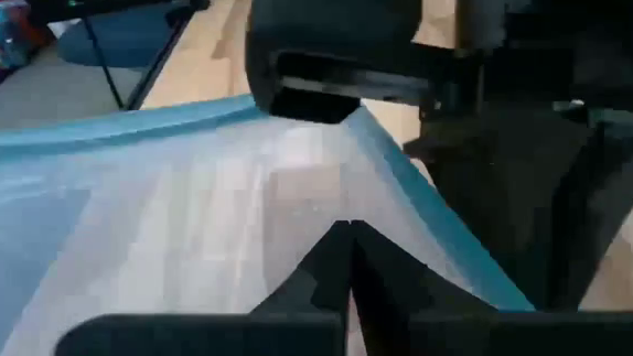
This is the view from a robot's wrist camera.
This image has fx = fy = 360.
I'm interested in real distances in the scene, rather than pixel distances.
Pixel <210, 330> lies at a distance from pixel <610, 343> of about 3.9 cm.
Measured from the camera, pixel <428, 56> is 7.9 cm away.
The distance of pixel <178, 355> from pixel <451, 299> is about 4.5 cm.
Pixel <210, 330> is at a depth of 3.4 cm.
Pixel <294, 40> is at a depth of 7.2 cm.
